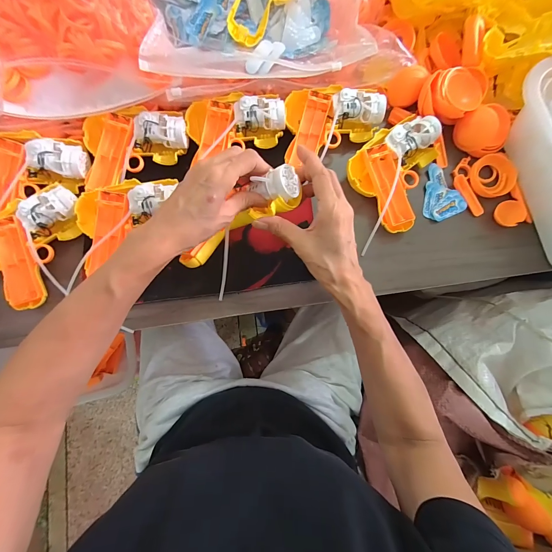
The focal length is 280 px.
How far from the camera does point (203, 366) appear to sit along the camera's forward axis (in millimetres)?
475

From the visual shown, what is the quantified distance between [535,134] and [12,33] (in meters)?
0.639

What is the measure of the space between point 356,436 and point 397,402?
194 millimetres

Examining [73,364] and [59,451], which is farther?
[59,451]

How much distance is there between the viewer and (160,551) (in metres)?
0.174

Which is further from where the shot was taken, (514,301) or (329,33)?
(514,301)

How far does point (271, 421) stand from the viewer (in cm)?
34.2

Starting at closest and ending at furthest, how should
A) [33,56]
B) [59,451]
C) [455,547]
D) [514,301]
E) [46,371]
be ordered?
[455,547] → [46,371] → [33,56] → [514,301] → [59,451]

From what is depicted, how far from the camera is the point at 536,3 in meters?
0.368

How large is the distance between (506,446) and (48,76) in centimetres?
76.1

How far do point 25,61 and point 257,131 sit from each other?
0.956 feet

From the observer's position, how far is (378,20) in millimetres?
406

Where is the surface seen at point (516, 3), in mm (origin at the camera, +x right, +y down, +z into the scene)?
(328, -372, 378)

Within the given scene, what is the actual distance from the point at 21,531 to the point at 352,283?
317 mm

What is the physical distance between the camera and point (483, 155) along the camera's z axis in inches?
15.37

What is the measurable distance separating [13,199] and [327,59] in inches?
17.67

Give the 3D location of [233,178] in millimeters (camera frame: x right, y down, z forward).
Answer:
(-40, -92, 262)

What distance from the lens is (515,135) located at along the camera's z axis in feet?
1.241

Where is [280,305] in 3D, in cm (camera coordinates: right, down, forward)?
(0.7, 4.0, 37.3)

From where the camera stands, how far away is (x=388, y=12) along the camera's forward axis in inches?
15.92

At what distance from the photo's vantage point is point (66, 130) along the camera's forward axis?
0.382 meters

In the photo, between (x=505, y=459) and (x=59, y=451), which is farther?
(x=59, y=451)

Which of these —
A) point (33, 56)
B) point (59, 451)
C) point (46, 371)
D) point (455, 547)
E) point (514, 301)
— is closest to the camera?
point (455, 547)
